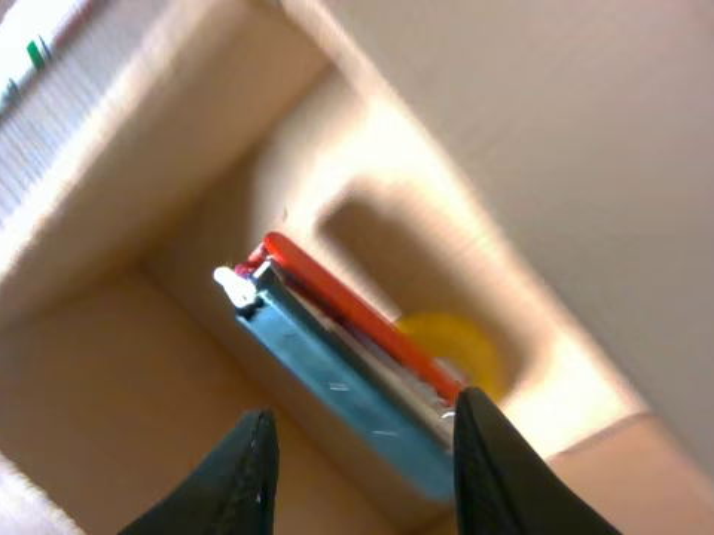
In terms of depth, which comes first from the camera: the point at [70, 302] or the point at [307, 451]? the point at [70, 302]
For this image, determine the depth of the point at [500, 315]. (in mm) 194 mm
Compute the depth of the point at [347, 471] in camera coordinates. (in mm) 231 mm
What's the 3D distance the point at [323, 177] to the point at [70, 302] in mm? 101 mm
Looking at this photo, what's the depth of the point at [564, 470] in mm? 201 mm
